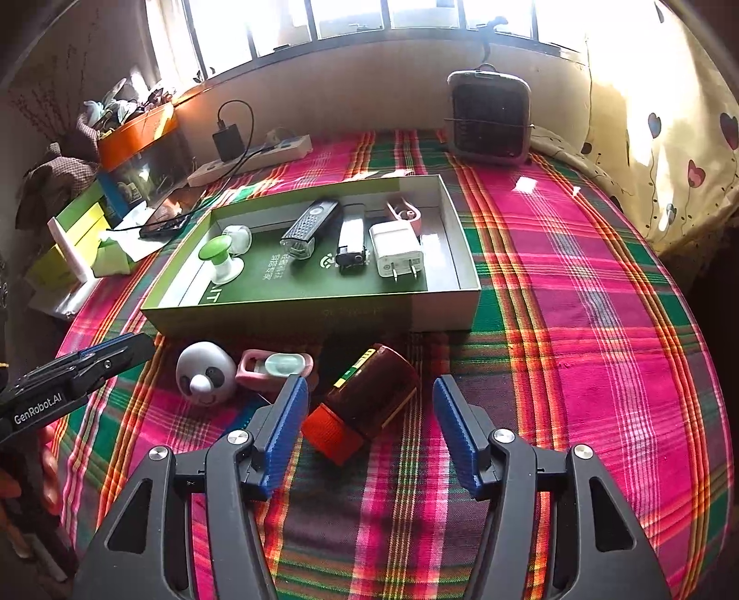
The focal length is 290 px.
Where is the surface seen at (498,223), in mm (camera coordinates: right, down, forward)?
(121, -80, 236)

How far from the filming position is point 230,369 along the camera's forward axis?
0.503ft

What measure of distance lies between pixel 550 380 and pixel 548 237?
0.481 ft

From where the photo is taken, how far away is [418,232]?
22.8cm

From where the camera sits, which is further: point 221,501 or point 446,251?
point 446,251

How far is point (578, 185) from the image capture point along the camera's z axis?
286mm

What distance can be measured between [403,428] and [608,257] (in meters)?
0.240

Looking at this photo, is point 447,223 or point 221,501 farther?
point 447,223

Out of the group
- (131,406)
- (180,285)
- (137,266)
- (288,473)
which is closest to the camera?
(288,473)

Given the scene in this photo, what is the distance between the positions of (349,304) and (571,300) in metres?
0.159

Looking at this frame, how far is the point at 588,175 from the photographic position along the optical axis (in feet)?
1.013

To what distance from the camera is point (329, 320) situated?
0.166 metres

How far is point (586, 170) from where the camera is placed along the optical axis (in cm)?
30.9

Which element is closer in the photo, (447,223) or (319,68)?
(447,223)

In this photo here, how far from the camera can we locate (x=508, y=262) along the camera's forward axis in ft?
0.662

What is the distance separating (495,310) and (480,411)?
0.103 m

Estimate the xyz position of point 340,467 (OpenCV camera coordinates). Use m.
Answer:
(-0.014, 0.079, 0.126)

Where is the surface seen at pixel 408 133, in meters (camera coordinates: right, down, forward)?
(0.078, -0.330, 0.455)

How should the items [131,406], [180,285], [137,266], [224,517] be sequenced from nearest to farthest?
[224,517], [131,406], [180,285], [137,266]

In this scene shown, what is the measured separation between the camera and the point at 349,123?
480 millimetres

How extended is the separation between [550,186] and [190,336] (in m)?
0.423

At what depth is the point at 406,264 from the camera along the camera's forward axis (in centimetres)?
19.7

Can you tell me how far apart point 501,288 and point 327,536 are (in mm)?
186
